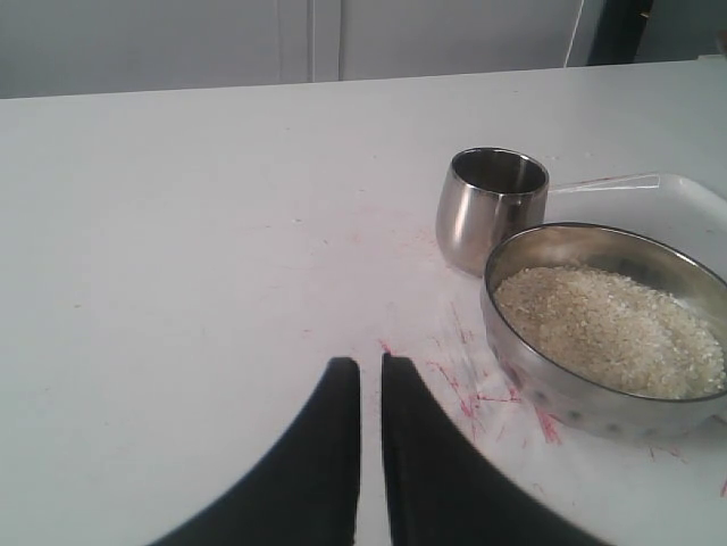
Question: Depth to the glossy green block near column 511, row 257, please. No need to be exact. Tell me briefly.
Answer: I can't see the glossy green block here.

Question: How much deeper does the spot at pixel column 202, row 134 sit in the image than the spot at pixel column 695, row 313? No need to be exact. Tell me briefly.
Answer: My estimate is 260 millimetres.

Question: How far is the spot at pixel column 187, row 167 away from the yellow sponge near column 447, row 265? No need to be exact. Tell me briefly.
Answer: The camera can't see the yellow sponge from here.

